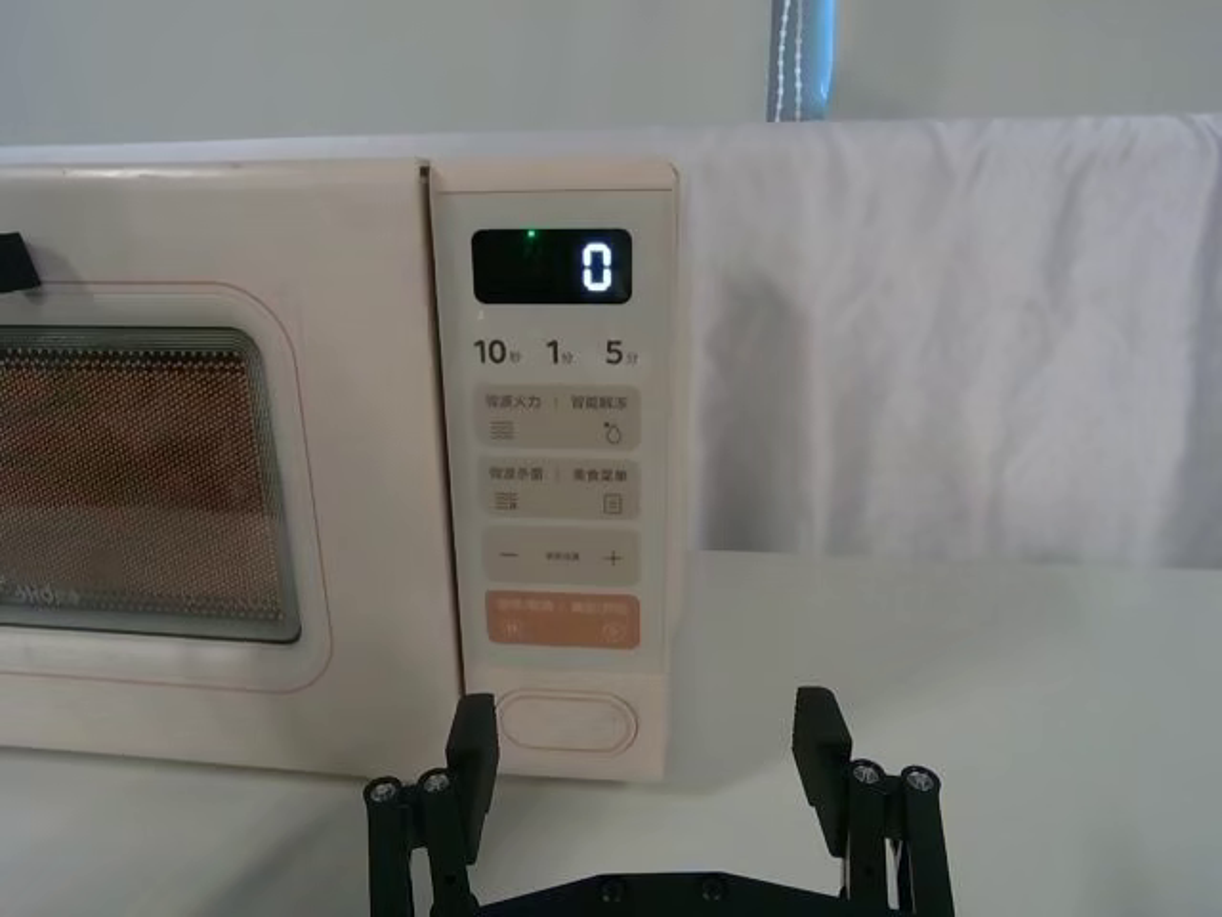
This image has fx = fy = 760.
> Would the black display make it through a 0.05 m-wide passage? Write 1 for yes and 0 for no.
1
> What's the depth of the orange key in this frame? A rough figure will do.
0.29 m
> Between the black display and the button, which is nearer the lens?
the black display
> What's the span of the black display along its longest direction? A rough figure will do.
0.05 m
